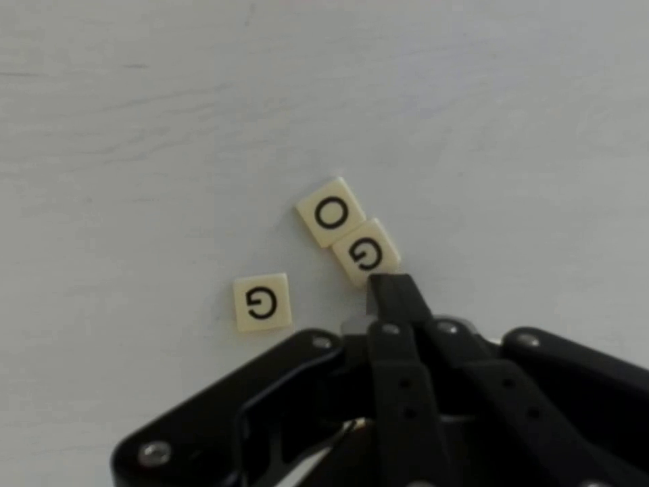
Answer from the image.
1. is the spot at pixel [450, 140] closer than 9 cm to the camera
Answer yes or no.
no
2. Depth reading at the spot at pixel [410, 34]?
17.3 cm
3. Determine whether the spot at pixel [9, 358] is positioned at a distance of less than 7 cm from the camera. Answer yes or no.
no
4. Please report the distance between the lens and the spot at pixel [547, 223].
18.5 cm
